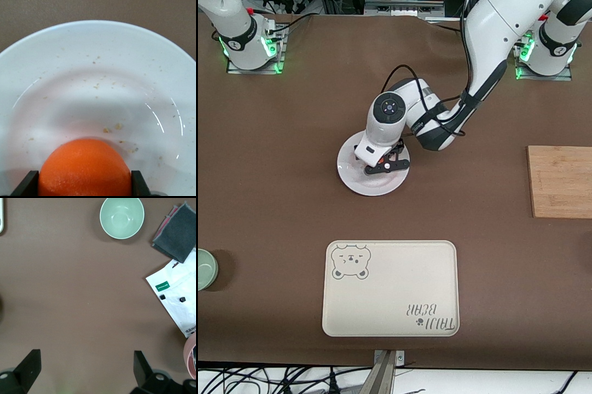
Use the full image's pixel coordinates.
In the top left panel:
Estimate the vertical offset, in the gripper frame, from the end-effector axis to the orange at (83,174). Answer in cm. Up: 1.8 cm.
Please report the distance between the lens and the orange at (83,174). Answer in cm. 13.0 cm.
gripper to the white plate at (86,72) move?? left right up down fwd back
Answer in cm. Right: 0.2 cm, then up: 9.2 cm, then back: 0.1 cm.
